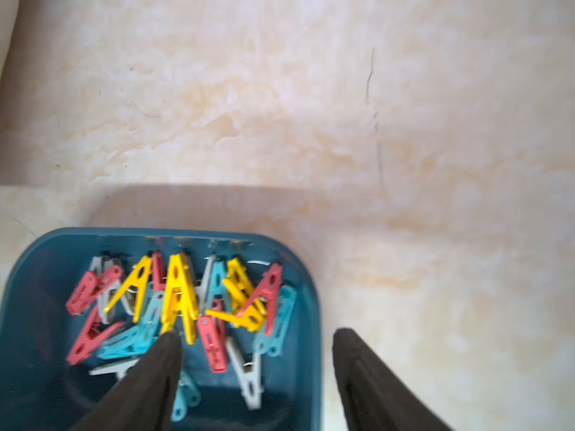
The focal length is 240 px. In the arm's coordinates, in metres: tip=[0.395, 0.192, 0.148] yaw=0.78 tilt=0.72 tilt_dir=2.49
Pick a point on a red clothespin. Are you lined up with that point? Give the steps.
Red clothespin: at (267, 289)
Going straight down, the gripper lands at: (271, 312)
Error right in the picture ≈ -0.002 m
Error up in the picture ≈ 0.018 m
Picture right, in the arm's axes = (cos(yaw), sin(yaw)) = (cos(0.78), sin(0.78)) = (0.711, 0.703)
Picture up, in the arm's axes = (-sin(yaw), cos(yaw)) = (-0.703, 0.711)
Move = error right · picture right + error up · picture up = -0.002 · (0.711, 0.703) + 0.018 · (-0.703, 0.711) = (-0.014, 0.011) m
Target = tip + move = (0.395, 0.192) + (-0.014, 0.011) = (0.381, 0.203) m
Length of the move = √((-0.014)² + 0.011²) = 0.018 m
Lined up (within 0.02 m)? 0.018 < 0.02, so yes
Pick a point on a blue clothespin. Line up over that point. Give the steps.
Blue clothespin: at (267, 344)
Going straight down, the gripper lands at: (271, 312)
Error right in the picture ≈ -0.003 m
Error up in the picture ≈ -0.026 m
Picture right, in the arm's axes = (cos(yaw), sin(yaw)) = (cos(0.78), sin(0.78)) = (0.711, 0.703)
Picture up, in the arm's axes = (-sin(yaw), cos(yaw)) = (-0.703, 0.711)
Move = error right · picture right + error up · picture up = -0.003 · (0.711, 0.703) + (-0.026) · (-0.703, 0.711) = (0.016, -0.021) m
Target = tip + move = (0.395, 0.192) + (0.016, -0.021) = (0.411, 0.171) m
Length of the move = √(0.016² + (-0.021)²) = 0.026 m
Lined up before moving (within 0.02 m)? 0.026 ≥ 0.02, so no
